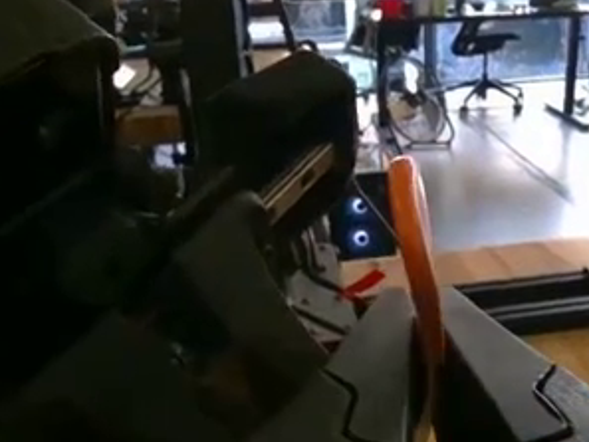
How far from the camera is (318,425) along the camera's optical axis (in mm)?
63

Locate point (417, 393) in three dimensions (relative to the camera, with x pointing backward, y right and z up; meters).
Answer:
(-0.078, 0.015, -0.021)

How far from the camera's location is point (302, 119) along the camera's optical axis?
0.617ft

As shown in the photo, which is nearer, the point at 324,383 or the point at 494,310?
the point at 324,383

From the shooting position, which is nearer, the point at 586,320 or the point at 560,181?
the point at 586,320

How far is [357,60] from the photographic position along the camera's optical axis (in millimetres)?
4091

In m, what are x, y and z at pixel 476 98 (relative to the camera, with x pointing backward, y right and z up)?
(-4.267, 1.245, 0.837)

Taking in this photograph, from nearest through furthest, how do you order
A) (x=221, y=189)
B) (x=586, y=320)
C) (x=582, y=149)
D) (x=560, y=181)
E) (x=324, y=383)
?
(x=324, y=383) < (x=221, y=189) < (x=586, y=320) < (x=560, y=181) < (x=582, y=149)

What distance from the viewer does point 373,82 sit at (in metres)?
3.976

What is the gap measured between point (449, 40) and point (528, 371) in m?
4.280

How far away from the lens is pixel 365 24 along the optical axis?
395.6 centimetres

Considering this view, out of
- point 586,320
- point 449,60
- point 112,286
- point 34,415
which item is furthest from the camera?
point 449,60

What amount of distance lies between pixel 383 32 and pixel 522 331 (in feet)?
11.409

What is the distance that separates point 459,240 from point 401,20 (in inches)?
65.38

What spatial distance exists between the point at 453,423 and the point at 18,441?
0.086 metres

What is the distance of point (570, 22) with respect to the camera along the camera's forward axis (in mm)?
3961

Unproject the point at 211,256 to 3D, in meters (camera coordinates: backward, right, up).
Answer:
(-0.154, -0.019, -0.008)

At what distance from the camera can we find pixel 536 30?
407.4cm

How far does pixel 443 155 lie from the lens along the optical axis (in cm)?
371.2

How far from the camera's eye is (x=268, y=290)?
0.156 m

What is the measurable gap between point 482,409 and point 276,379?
81 mm

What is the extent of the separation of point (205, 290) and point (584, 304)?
499 mm

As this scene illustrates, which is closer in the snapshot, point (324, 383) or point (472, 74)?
point (324, 383)
